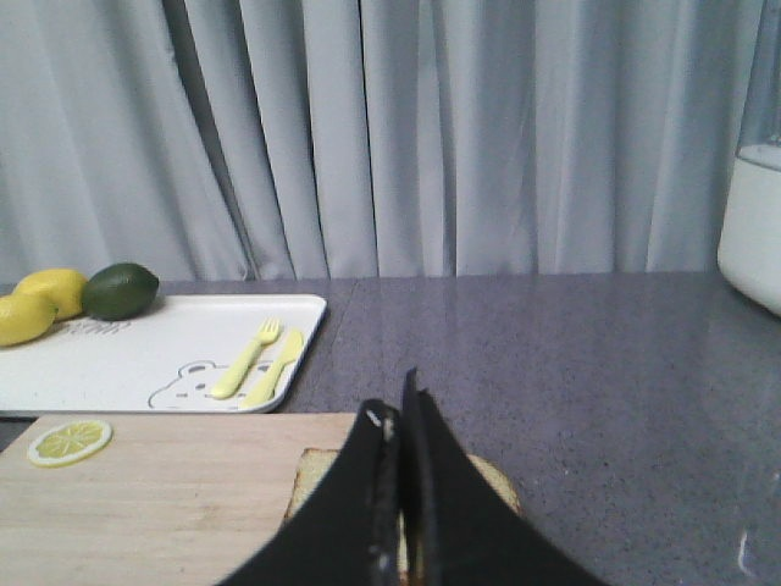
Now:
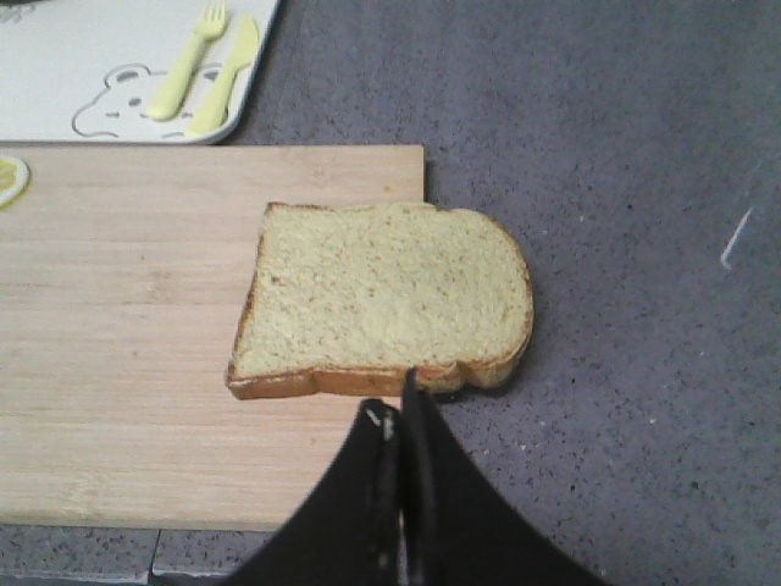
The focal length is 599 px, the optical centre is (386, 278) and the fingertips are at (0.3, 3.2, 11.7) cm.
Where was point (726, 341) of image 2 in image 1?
[701, 571]
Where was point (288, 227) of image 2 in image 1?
[320, 466]
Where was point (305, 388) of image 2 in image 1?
out of view
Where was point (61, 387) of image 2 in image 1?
out of view
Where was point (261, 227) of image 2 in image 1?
[298, 466]
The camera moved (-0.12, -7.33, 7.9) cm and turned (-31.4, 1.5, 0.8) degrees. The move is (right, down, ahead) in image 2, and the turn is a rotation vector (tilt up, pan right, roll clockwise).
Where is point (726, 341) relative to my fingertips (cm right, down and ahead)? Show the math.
Match in image 1: (701, 571)
Lens distortion: small
With the camera's turn undone = (701, 571) rotated by (31.4, -1.5, -0.8) degrees = (654, 217)
Parallax in y = 217 - 341 = -124 px
Pixels from centre = 217 - 278 = -61 px
Depth = (focal length × move down - pixels from centre × move ahead) / parallax = (599 × (-7.33) - (-61) × 7.9) / (-124) = (-4390.67 - (-481.9)) / (-124) = -3908.77 / (-124) = 31.5 cm
Right of the camera ≈ 17.7 cm
Down from the camera ≈ 3.2 cm
Offset = (right, down, depth) - fingertips = (17.7, 3.2, 31.5) - (0.3, 3.2, 11.7) = (17.4, 0.0, 19.8) cm
Between the fingers? no
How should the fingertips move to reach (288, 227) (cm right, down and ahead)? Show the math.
Match in image 1: (320, 466)
Lens distortion: small
With the camera's turn undone = (320, 466) rotated by (31.4, -1.5, -0.8) degrees = (305, 130)
Parallax in y = 130 - 227 = -97 px
Pixels from centre = 130 - 278 = -148 px
Depth = (focal length × move down - pixels from centre × move ahead) / parallax = (599 × (-7.33) - (-148) × 7.9) / (-97) = (-4390.67 - (-1169.2)) / (-97) = -3221.47 / (-97) = 33.2 cm
Right of the camera = (x - centre x) × depth / focal length = (288 - 386) × 33.2 / 599 = -5.4 cm
Down from the camera = (y - centre y) × depth / focal length = (227 - 278) × 33.2 / 599 = -2.8 cm
Offset = (right, down, depth) - fingertips = (-5.4, -2.8, 33.2) - (0.3, 3.2, 11.7) = (-5.7, -6.0, 21.5) cm
Between the fingers? no
